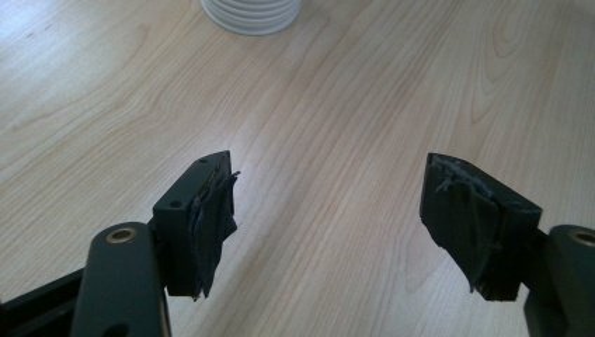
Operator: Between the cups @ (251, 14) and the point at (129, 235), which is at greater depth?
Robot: cups @ (251, 14)
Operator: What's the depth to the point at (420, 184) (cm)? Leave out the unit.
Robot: 19
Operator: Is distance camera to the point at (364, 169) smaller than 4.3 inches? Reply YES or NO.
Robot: NO
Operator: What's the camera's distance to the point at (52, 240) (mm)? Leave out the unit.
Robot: 145
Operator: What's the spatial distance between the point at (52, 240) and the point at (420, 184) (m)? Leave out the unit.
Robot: 0.20
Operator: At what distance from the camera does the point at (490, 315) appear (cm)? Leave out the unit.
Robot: 16
